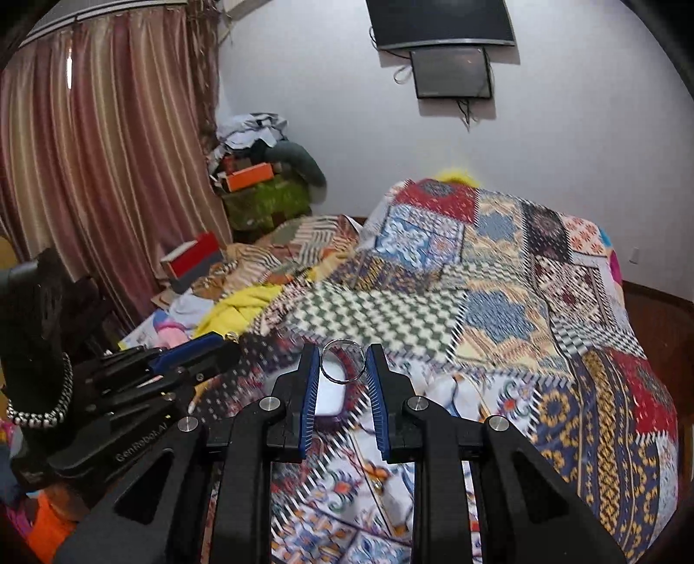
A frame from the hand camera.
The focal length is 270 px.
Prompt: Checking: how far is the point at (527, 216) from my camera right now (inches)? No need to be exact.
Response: Approximately 23 inches.

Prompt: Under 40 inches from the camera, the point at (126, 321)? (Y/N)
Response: N.

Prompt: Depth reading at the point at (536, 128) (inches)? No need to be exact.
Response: Approximately 35 inches.

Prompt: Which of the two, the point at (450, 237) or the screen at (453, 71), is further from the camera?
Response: The screen at (453, 71).

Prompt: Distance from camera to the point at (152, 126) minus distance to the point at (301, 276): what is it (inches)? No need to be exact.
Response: Approximately 12 inches.

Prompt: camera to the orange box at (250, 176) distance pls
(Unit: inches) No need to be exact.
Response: Approximately 55 inches.

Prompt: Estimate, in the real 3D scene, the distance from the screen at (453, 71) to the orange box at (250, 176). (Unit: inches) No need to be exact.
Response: Approximately 49 inches.

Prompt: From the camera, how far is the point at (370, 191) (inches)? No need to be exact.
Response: Approximately 64 inches.

